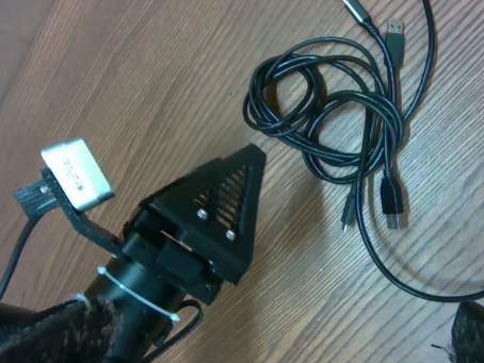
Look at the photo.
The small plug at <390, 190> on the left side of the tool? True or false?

false

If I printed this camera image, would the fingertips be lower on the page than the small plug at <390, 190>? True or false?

true

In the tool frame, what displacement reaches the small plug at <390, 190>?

8.3 cm to the right, 4.6 cm down, 18.5 cm forward

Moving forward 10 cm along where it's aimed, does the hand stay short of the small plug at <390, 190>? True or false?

true

